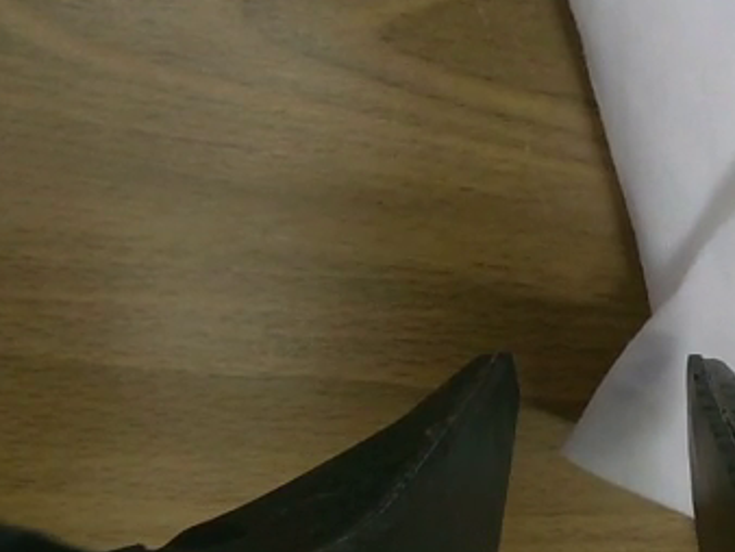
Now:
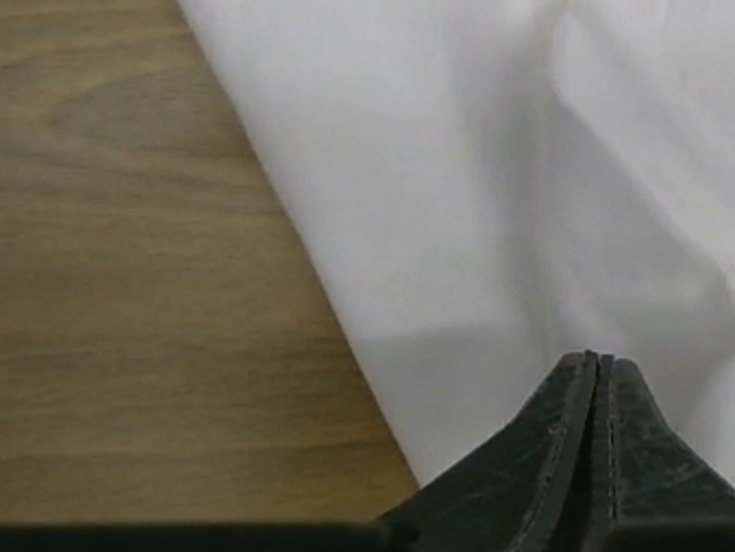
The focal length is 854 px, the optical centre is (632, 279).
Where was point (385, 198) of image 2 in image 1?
[713, 169]
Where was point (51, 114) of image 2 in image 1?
[387, 28]
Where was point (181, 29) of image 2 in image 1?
out of view
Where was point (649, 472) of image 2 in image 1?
on the gripper
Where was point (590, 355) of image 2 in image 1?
on the gripper
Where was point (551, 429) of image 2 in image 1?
on the gripper
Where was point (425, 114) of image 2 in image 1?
out of view
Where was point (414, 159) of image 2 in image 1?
out of view
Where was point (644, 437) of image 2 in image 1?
on the gripper
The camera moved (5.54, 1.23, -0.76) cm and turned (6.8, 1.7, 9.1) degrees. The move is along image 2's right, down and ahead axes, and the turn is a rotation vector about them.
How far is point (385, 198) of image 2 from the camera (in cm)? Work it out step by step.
Same point in image 1: (713, 169)
Lens distortion: small
Corrected for the turn = (713, 169) rotated by (-6.8, -1.7, -9.1) degrees = (677, 261)
Parallax in x = 677 - 385 = 292 px
Pixels from centre = 677 - 632 = 45 px
Depth = (focal length * move right - pixels from centre * move ahead) / parallax = (854 * 5.54 - 45 * (-0.76)) / 292 = (4731.16 - (-34.2)) / 292 = 4765.36 / 292 = 16.3 cm
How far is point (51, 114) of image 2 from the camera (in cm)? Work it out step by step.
Same point in image 1: (387, 28)
Lens distortion: too large to triangulate
Depth by eye ~ 15.4 cm
